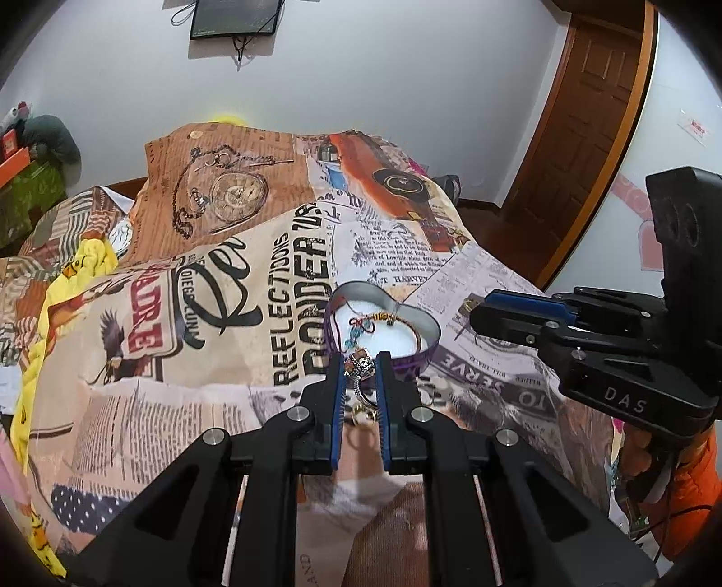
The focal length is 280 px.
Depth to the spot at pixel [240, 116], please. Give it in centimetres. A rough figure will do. 109 cm
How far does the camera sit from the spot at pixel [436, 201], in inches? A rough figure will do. 28 in
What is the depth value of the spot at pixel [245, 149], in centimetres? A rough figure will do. 55 cm
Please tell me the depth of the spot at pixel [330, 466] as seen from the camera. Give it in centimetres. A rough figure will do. 7 cm
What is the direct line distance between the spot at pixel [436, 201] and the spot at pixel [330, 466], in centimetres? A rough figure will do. 73 cm
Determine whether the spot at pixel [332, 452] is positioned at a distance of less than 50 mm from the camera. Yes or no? No
